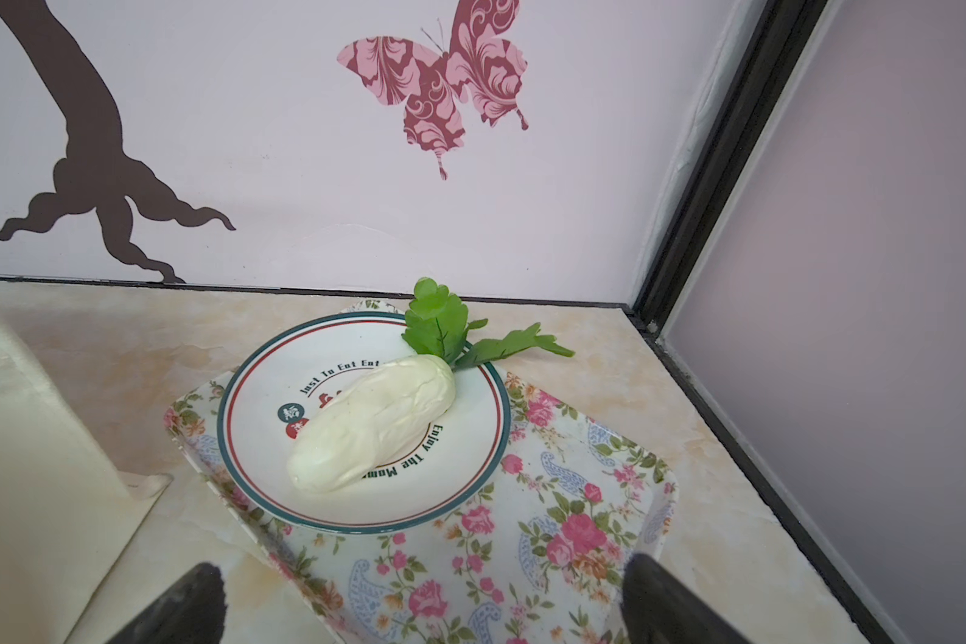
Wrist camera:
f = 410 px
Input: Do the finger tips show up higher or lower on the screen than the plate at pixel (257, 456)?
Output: lower
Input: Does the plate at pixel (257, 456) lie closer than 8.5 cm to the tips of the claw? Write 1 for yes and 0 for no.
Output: 0
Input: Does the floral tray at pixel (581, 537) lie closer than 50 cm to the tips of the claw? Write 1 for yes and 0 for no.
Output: 1
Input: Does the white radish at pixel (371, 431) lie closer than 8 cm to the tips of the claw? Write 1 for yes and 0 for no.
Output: 0
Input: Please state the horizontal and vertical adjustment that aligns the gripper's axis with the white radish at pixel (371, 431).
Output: left 3.3 cm, down 6.2 cm
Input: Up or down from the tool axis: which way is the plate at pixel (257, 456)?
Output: down
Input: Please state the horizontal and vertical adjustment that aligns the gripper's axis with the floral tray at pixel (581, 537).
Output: right 9.7 cm, down 12.2 cm
